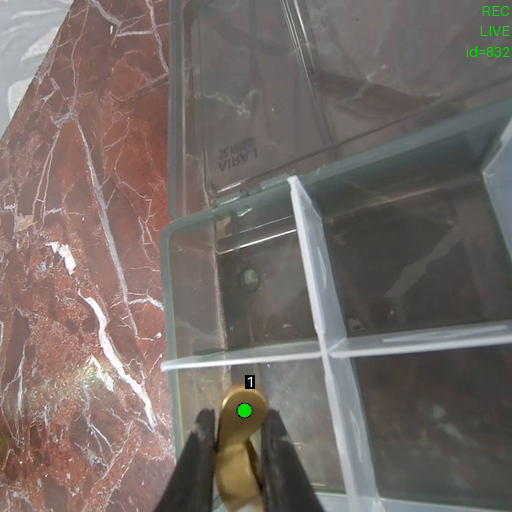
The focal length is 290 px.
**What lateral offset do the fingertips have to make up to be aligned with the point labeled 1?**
0.004 metres to the right

